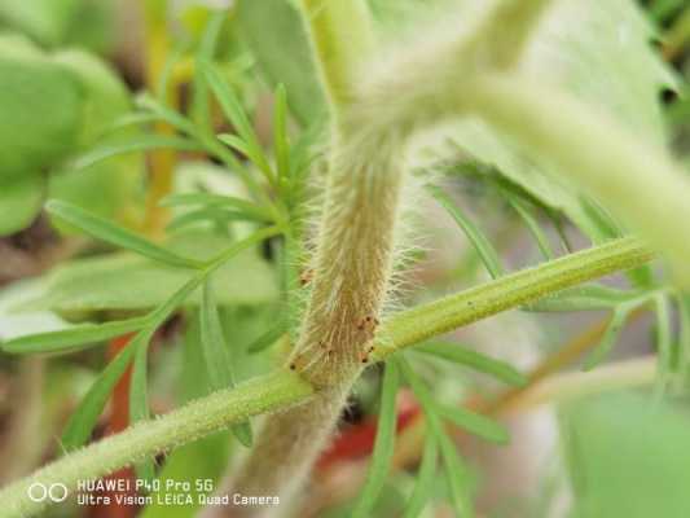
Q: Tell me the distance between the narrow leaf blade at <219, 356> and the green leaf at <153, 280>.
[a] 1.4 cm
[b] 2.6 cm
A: b
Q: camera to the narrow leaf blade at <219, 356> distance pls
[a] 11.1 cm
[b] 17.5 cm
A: b
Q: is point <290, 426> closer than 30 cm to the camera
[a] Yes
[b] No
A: a
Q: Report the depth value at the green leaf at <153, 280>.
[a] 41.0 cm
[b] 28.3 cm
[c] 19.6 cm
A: c
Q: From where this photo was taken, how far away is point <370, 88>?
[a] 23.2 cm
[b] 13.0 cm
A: b
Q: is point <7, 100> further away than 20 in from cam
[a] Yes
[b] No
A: b
